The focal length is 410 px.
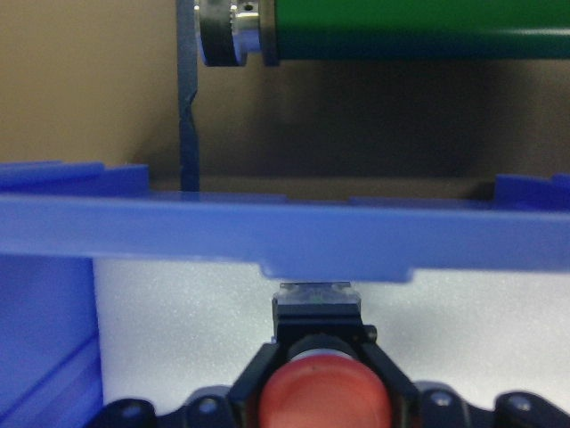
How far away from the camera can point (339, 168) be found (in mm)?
213

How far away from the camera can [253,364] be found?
5.14 inches

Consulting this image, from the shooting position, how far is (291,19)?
0.455 ft

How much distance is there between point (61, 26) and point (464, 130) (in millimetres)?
212

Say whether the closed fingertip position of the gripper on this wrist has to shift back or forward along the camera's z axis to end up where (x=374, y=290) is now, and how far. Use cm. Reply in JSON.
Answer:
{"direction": "forward", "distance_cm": 4.1}

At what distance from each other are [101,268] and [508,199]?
0.196 meters

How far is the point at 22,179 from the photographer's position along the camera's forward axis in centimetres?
11.8

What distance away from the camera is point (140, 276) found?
20.1cm

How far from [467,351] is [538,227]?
14.7 cm

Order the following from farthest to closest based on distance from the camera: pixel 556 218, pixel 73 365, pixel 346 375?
1. pixel 73 365
2. pixel 346 375
3. pixel 556 218

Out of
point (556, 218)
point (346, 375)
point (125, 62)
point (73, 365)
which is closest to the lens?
point (556, 218)

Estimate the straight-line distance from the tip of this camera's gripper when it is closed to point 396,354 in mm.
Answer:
63

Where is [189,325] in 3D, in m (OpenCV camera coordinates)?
(-0.048, 0.055, 0.204)

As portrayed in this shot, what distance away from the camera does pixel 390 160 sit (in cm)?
21.1

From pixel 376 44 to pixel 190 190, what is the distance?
0.400 feet

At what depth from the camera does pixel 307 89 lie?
20.9cm

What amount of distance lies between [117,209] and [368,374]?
79 millimetres

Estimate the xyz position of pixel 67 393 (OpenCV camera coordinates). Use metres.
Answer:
(-0.097, 0.079, 0.182)

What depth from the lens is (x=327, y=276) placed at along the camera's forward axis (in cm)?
8.1

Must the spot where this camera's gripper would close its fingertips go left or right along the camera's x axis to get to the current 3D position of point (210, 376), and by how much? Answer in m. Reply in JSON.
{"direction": "left", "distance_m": 0.050}

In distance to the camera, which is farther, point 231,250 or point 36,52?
point 36,52

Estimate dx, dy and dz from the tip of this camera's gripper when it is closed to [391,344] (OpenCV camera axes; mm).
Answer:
(40, 6, 44)

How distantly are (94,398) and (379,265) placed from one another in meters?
0.185

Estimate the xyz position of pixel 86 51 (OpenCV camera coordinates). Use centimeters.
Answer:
(-10.3, -8.4, 21.3)

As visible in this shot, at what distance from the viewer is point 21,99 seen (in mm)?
218

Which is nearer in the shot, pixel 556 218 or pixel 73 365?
pixel 556 218

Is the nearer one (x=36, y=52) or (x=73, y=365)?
(x=73, y=365)
